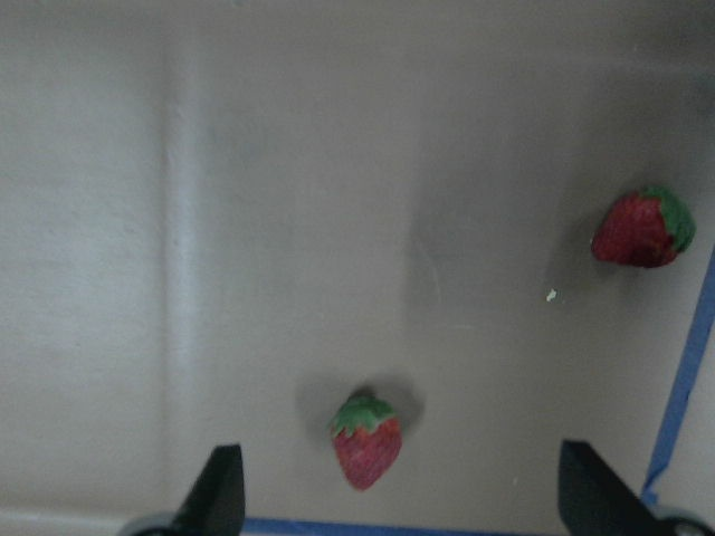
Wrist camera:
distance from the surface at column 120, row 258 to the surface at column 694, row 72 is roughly 22.6 centimetres
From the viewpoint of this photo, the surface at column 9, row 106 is 18.8 centimetres away.
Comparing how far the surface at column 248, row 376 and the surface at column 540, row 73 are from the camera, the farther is the surface at column 248, row 376.
